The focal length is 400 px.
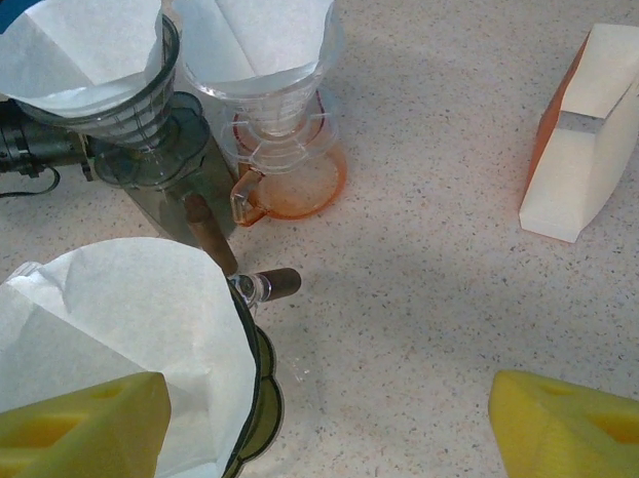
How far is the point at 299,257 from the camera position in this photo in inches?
14.42

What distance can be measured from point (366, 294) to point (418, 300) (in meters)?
0.044

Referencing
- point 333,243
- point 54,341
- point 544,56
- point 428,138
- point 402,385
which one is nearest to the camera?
point 54,341

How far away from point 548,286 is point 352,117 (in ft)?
0.827

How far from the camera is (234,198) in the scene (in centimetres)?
34.0

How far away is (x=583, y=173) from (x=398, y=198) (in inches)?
6.81

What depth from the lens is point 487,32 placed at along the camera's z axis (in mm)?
472

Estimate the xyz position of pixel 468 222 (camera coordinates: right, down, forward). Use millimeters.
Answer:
(136, -15, 366)

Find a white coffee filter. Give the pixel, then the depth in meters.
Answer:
(125,321), 0.171 meters

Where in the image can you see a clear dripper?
(259, 34)

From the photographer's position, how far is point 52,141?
0.321 metres

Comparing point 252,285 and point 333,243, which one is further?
point 333,243

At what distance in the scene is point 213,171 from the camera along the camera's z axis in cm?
32.1

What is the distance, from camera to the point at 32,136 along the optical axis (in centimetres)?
31.5

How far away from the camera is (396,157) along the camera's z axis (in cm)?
40.5

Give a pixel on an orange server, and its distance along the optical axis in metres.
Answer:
(295, 188), 0.400 metres

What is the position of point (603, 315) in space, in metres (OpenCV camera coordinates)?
(0.229, 0.062, 0.318)

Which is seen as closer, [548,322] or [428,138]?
[548,322]

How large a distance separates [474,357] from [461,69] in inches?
12.50

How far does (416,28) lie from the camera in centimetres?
48.6
